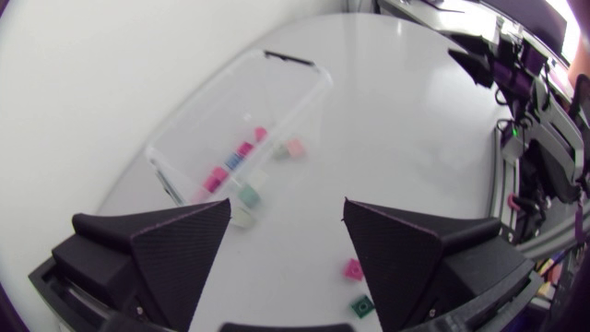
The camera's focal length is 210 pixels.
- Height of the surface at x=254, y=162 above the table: 17.0 cm
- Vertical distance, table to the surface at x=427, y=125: 0.0 cm
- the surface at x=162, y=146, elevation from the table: 15.7 cm
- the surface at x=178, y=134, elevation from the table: 14.9 cm
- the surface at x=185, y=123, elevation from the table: 15.5 cm
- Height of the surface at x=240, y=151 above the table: 2.5 cm
